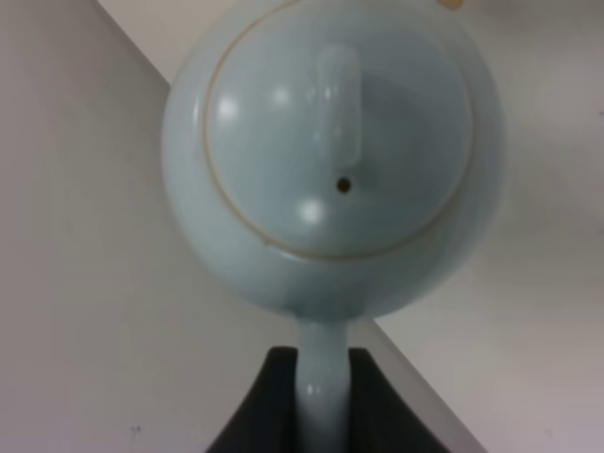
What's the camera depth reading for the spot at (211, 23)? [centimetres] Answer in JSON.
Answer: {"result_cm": 24.7}
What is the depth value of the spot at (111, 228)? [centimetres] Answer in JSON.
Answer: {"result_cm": 30.9}
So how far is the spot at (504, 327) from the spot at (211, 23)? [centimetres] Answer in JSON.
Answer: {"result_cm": 17.9}
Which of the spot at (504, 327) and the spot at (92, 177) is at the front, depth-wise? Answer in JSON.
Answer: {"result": "spot at (504, 327)"}
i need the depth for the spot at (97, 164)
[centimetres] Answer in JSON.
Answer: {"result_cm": 31.6}
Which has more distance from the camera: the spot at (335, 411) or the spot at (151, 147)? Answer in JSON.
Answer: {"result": "spot at (151, 147)"}
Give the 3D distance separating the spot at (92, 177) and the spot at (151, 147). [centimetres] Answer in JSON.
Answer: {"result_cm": 3.6}
